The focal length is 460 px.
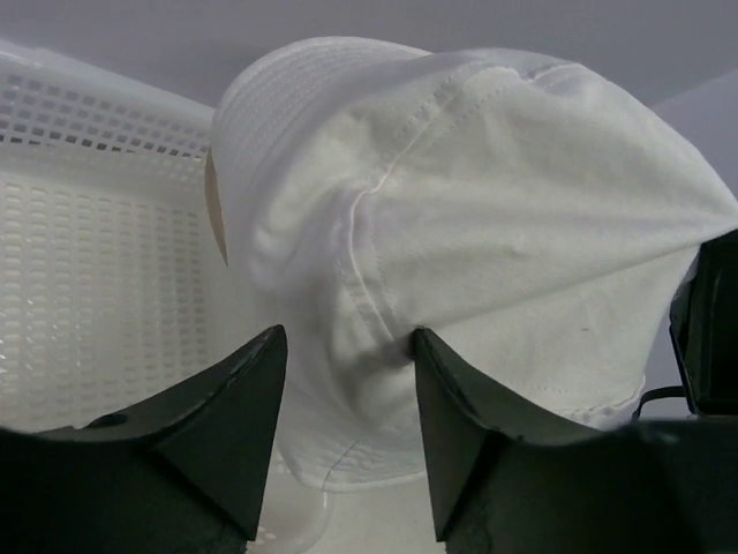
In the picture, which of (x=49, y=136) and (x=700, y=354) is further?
(x=49, y=136)

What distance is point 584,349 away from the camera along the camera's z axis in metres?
0.162

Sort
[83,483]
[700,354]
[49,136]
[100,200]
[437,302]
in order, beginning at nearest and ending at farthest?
[83,483] → [437,302] → [700,354] → [49,136] → [100,200]

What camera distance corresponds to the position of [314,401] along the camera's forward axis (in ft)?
0.519

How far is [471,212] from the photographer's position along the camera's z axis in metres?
0.144

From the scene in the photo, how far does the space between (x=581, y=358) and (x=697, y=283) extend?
0.051m

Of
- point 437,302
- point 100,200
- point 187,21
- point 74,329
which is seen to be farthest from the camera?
point 100,200

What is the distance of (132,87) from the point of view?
12.42 inches

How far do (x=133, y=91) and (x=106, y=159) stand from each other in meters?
0.071

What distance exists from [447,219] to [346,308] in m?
0.042

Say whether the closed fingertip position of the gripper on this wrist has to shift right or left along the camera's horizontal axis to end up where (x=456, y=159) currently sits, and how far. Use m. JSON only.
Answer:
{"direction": "right", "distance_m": 0.033}

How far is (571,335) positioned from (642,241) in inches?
1.53

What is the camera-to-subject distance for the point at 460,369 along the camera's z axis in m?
0.103

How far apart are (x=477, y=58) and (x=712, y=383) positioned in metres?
0.161

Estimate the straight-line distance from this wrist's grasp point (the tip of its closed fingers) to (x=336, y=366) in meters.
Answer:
0.013

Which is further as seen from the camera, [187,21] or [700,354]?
[187,21]

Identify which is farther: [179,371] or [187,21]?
[179,371]

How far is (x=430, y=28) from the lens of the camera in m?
0.344

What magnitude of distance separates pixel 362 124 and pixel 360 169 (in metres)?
0.014

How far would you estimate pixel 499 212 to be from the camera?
0.144m

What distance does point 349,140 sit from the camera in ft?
0.481

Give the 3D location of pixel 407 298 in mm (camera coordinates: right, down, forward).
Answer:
(13, 5, 140)

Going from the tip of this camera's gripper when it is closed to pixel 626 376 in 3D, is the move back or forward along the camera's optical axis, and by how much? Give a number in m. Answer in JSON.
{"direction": "forward", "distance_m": 0.024}

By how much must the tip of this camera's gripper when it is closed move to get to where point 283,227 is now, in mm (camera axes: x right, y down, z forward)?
(-23, -35, 3)

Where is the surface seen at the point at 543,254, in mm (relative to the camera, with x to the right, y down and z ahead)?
(56, -9, 143)

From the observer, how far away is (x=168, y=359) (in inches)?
15.52

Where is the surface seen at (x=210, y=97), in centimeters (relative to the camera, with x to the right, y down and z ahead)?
(-12.6, -14.9, 36.5)
